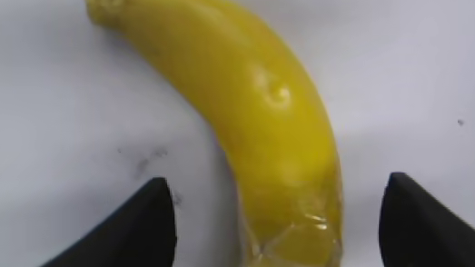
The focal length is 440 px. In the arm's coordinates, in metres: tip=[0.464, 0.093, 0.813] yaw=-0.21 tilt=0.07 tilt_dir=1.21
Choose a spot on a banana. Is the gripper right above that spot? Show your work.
Banana: at (266, 147)
Where the gripper would land: (281, 214)
Offset right in the image ≈ -0.004 m
Offset up in the image ≈ 0.024 m
Image right, in the arm's axes = (cos(yaw), sin(yaw)) = (cos(-0.21), sin(-0.21)) = (0.978, -0.208)
Image up, in the arm's axes = (-sin(yaw), cos(yaw)) = (0.208, 0.978)
Move = offset right × image right + offset up × image up = -0.004 × (0.978, -0.208) + 0.024 × (0.208, 0.978) = (0.001, 0.024) m
New position = tip + move = (0.464, 0.093) + (0.001, 0.024) = (0.465, 0.117) m
Distance to move = √(0.001² + 0.024²) = 0.024 m
Lined up (within 0.02 m)? 0.024 ≥ 0.02, so no
